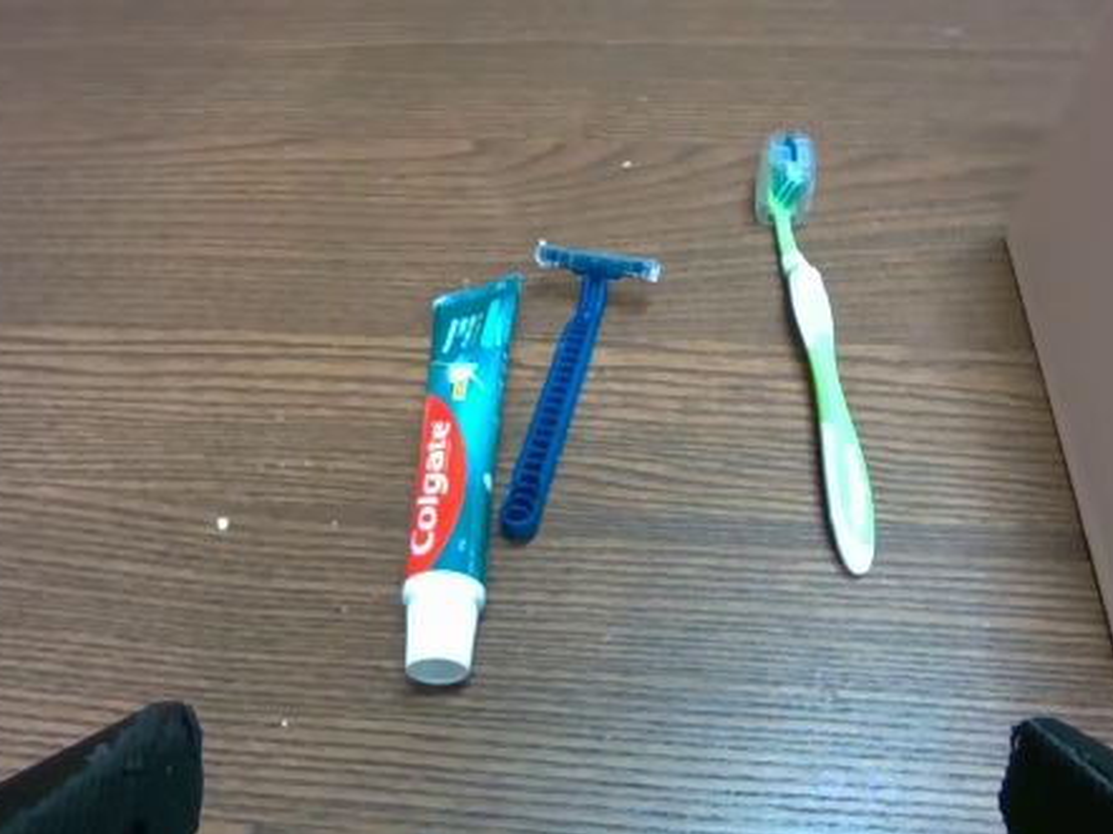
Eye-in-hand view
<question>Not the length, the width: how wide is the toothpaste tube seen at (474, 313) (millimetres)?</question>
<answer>20 millimetres</answer>
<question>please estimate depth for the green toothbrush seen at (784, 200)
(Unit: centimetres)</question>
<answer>31.0 centimetres</answer>
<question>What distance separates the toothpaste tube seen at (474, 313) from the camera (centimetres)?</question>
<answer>26.8 centimetres</answer>
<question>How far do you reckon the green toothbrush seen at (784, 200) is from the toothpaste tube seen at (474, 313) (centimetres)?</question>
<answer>12.8 centimetres</answer>
